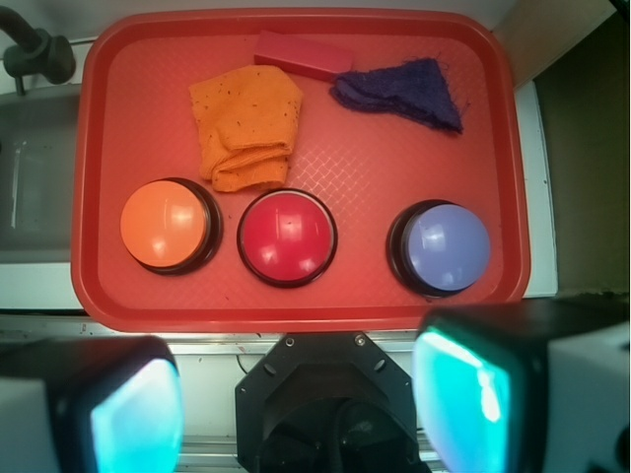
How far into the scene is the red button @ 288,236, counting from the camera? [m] 0.272 m.
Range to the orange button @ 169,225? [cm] 27.1 cm.
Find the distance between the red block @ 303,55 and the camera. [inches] 11.8 in.
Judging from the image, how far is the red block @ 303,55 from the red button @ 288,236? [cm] 17.3 cm.
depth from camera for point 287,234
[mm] 272 mm.
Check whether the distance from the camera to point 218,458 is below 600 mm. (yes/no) Yes.
